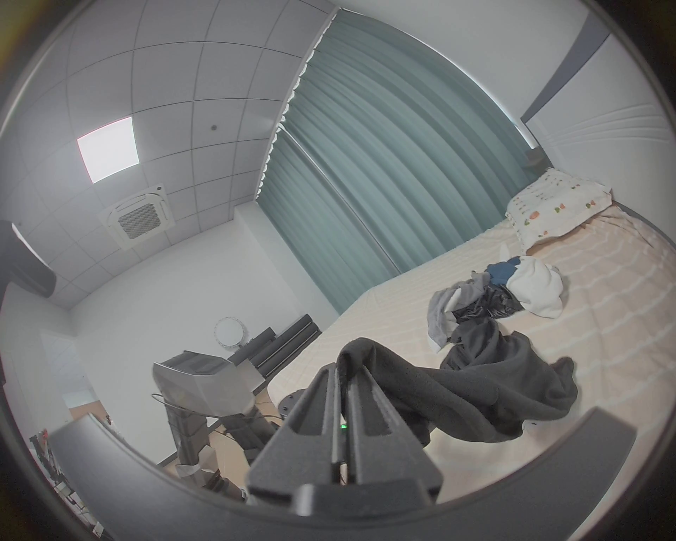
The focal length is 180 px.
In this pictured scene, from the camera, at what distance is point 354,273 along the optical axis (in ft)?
8.492

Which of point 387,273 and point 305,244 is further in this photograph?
point 305,244

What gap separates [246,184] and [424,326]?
3346mm

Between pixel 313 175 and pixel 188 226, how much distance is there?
2326mm

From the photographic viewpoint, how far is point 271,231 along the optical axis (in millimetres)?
3266

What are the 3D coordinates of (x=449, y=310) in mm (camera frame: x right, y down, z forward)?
(347, 124, 504)

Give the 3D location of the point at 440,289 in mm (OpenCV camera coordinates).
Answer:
(528, 98, 858)

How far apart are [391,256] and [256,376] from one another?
268.3cm

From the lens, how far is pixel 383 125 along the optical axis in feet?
4.539

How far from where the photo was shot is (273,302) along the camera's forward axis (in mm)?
3182

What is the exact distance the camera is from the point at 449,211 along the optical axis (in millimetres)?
1424

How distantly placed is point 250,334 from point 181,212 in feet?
7.342

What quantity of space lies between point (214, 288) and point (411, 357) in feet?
10.629

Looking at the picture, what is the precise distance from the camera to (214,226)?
3.124 meters

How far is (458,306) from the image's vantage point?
19.88 inches

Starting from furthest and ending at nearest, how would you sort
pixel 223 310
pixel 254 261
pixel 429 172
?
1. pixel 254 261
2. pixel 223 310
3. pixel 429 172

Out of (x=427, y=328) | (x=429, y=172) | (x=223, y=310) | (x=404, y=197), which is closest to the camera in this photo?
(x=427, y=328)

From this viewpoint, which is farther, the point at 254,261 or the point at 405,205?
the point at 254,261

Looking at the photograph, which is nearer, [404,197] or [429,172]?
[429,172]

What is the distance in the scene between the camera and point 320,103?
1.585m

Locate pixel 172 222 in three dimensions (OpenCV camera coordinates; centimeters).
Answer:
(-254.6, -74.8, 216.6)

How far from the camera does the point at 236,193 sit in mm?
2802

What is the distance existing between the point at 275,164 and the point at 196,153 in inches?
46.45
